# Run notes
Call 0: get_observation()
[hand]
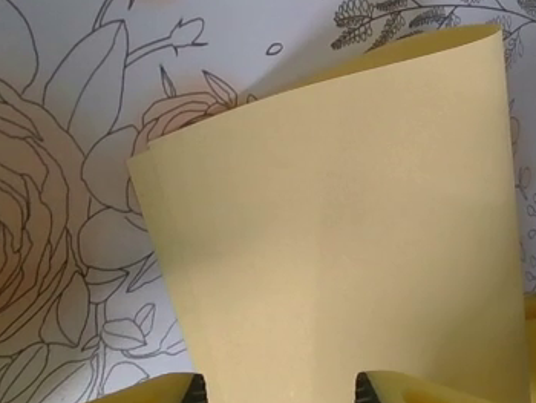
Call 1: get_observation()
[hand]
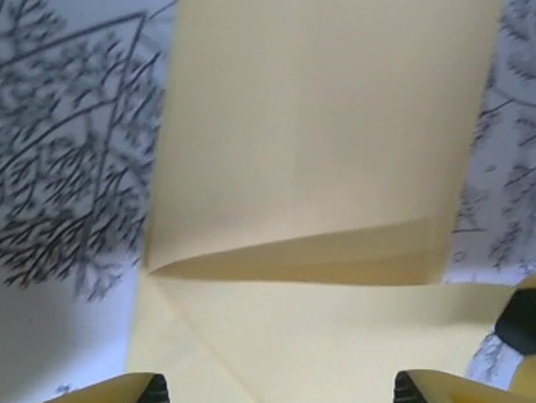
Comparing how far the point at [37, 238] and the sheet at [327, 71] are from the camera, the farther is the sheet at [327, 71].
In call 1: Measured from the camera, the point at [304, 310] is 0.14 m away.
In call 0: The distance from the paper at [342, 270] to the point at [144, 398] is 0.06 m.
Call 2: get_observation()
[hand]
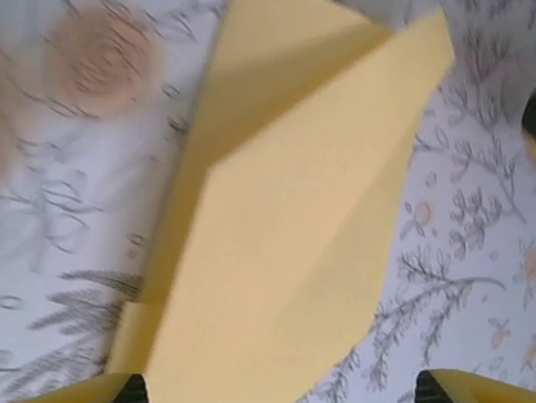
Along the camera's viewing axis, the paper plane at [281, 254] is 0.17 m out.
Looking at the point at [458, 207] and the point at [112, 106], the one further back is the point at [458, 207].
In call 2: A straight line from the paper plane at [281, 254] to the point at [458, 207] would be 0.11 m long.
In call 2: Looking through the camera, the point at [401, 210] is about 0.22 m away.
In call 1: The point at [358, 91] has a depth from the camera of 0.13 m.
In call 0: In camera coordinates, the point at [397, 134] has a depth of 0.13 m.
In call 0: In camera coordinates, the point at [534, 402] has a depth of 0.18 m.
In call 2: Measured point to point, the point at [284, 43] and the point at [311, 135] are 0.04 m apart.
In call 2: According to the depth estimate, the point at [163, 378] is 0.15 m from the camera.
